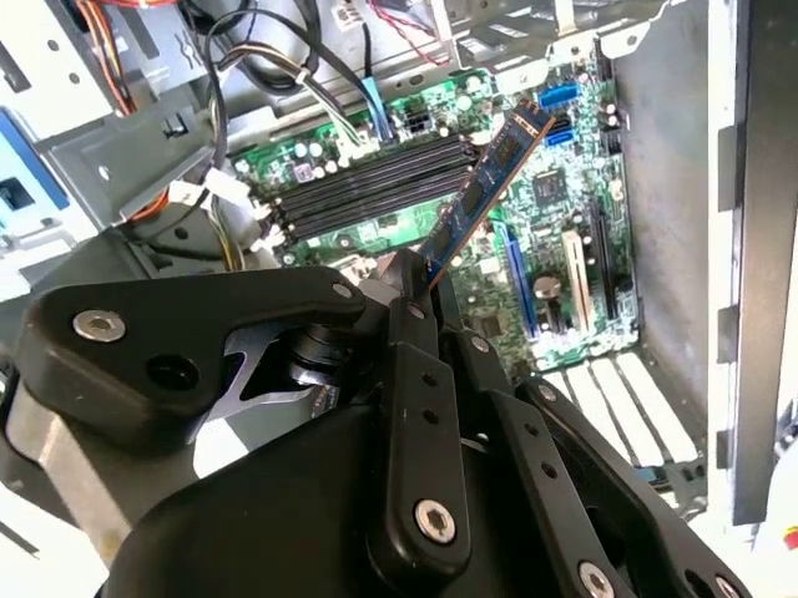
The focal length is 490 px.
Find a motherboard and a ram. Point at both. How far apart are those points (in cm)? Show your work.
Motherboard: at (550, 199), depth ~ 33.7 cm
Ram: at (491, 182), depth ~ 13.6 cm
Gap in the image plane ~ 8.6 cm
Depth gap = 33.7 - 13.6 = 20.1 cm
Straight-line distance = sqrt(gap in the image plane**2 + depth gap**2) = sqrt(8.6**2 + 20.1**2) = 21.9 cm
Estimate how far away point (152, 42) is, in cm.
24.9
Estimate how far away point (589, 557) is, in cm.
6.7
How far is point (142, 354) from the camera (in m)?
0.069
